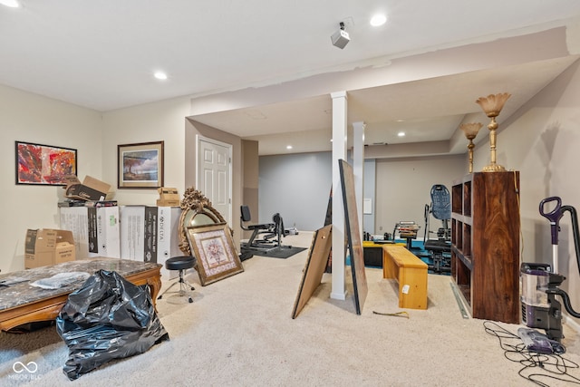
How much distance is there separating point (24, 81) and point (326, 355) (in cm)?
489

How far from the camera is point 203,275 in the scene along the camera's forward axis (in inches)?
143

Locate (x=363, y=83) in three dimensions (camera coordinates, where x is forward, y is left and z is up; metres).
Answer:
(3.13, -0.84, 1.24)

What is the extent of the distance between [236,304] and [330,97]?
2.64 metres

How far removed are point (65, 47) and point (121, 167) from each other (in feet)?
7.47

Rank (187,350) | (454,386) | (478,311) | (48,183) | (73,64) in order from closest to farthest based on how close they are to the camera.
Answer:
1. (454,386)
2. (187,350)
3. (478,311)
4. (73,64)
5. (48,183)

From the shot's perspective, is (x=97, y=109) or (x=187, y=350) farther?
(x=97, y=109)

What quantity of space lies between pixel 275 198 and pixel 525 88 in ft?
24.2

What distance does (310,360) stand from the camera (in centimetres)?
197

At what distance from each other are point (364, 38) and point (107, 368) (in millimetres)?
3440

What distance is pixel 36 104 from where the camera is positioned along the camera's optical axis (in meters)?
4.07

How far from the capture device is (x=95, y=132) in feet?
16.0

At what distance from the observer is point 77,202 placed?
4.34 m

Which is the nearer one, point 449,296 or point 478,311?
point 478,311

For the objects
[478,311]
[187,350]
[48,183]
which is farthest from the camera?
[48,183]

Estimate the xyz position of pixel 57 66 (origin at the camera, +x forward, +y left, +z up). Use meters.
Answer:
(3.25, 2.74, 1.49)

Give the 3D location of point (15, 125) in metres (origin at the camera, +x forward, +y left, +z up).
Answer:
(3.85, 3.82, 0.95)

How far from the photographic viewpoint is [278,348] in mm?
2123

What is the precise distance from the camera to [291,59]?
3117mm

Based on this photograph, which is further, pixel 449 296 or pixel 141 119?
pixel 141 119

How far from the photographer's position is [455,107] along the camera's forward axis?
12.1 ft

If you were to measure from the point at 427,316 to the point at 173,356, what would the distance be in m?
2.30

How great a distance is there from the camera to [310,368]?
6.17 feet
